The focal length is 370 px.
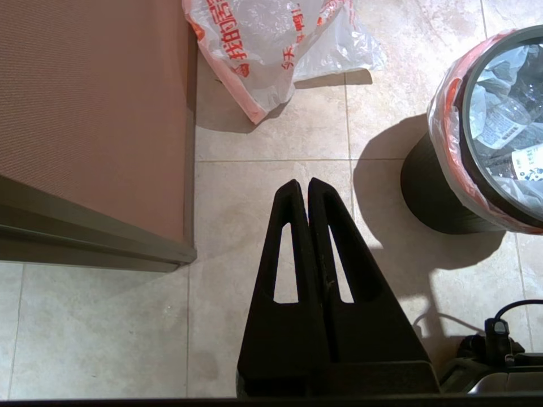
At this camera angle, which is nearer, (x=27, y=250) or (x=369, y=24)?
(x=27, y=250)

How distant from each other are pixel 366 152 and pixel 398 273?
24.5cm

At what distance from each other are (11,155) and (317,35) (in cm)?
61.9

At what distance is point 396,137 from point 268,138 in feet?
0.85

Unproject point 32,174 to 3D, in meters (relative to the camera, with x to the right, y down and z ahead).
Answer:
(-0.131, -0.016, 0.204)

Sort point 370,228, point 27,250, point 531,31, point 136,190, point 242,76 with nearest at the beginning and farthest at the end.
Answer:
point 27,250 → point 136,190 → point 531,31 → point 242,76 → point 370,228

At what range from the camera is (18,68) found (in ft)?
0.64

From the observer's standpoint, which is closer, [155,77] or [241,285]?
[155,77]

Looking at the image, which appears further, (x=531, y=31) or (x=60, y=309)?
(x=60, y=309)

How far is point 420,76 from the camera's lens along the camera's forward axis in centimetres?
79.8

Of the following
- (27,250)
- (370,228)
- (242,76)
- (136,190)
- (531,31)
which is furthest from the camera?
(370,228)

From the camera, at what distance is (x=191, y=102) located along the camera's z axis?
72.1 centimetres

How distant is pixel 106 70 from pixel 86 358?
0.55m

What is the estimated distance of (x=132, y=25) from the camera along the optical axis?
1.223 feet

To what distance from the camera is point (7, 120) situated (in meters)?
0.18

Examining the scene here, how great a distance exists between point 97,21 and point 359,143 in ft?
1.84

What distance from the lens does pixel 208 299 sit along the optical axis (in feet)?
2.21

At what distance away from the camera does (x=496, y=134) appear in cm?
49.3

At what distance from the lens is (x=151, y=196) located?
44.1cm

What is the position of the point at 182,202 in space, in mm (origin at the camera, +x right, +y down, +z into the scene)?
(-153, -2, 645)

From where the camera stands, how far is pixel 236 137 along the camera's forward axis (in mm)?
754

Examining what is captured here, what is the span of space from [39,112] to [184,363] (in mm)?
550

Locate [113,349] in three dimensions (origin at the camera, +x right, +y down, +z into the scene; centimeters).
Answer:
(-28.0, 25.8, 65.7)
